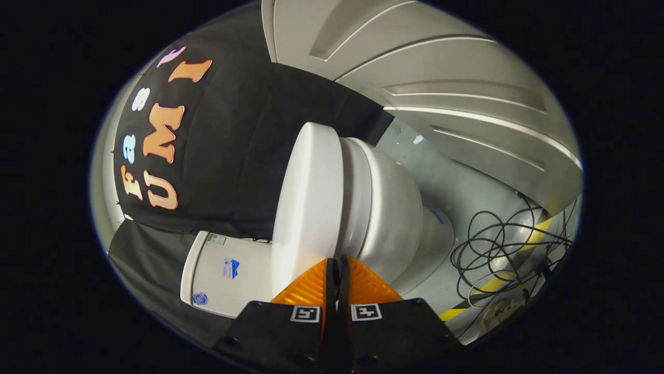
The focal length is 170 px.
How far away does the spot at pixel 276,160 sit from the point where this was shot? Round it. The distance between the lens and the spot at pixel 276,160 is 107 cm.
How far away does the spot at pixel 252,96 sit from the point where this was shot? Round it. The distance between the lens and the spot at pixel 252,96 is 73 cm.
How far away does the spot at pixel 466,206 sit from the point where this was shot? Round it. The distance between the lens and the spot at pixel 466,206 is 37 cm.
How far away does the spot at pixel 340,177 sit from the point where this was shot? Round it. The distance between the lens and the spot at pixel 340,177 is 15 cm.
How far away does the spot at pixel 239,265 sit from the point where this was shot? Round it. The distance between the lens and the spot at pixel 239,265 is 38 cm.
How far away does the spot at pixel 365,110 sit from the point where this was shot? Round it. The distance between the lens and the spot at pixel 365,110 is 101 cm.
